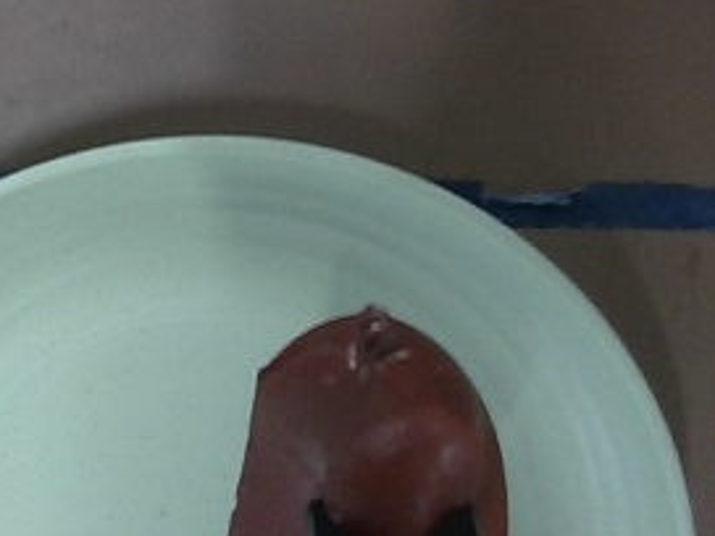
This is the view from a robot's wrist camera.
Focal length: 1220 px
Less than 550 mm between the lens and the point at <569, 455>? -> yes
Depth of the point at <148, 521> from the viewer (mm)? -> 267 mm
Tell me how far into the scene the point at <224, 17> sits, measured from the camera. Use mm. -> 244 mm
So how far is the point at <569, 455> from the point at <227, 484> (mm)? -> 72 mm
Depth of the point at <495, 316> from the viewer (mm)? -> 251 mm
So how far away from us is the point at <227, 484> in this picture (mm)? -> 266 mm
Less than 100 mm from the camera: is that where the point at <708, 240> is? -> no
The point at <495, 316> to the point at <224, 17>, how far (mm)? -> 82 mm
